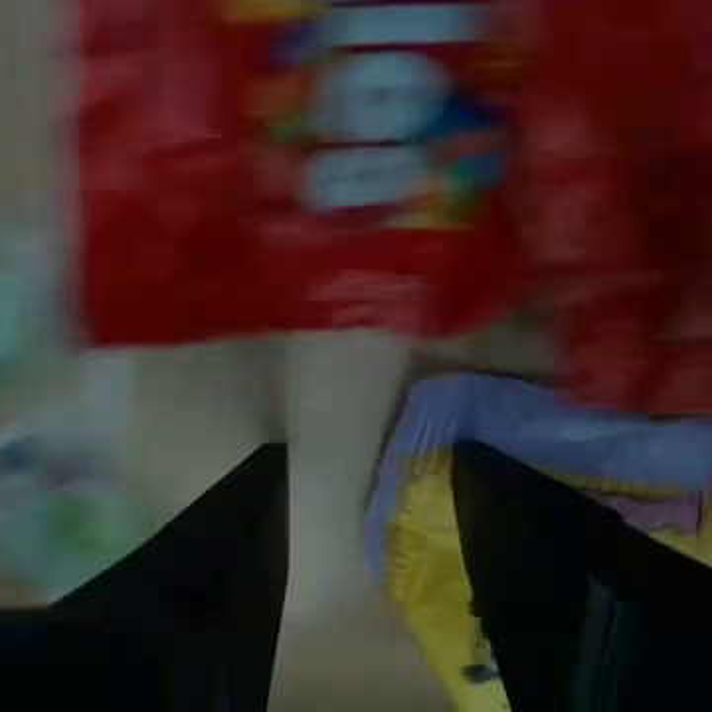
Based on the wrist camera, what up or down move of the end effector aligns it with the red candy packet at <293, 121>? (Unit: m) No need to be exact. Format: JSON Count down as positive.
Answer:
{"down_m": -0.06}
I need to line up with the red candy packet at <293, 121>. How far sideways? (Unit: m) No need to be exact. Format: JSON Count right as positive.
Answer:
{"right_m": -0.01}
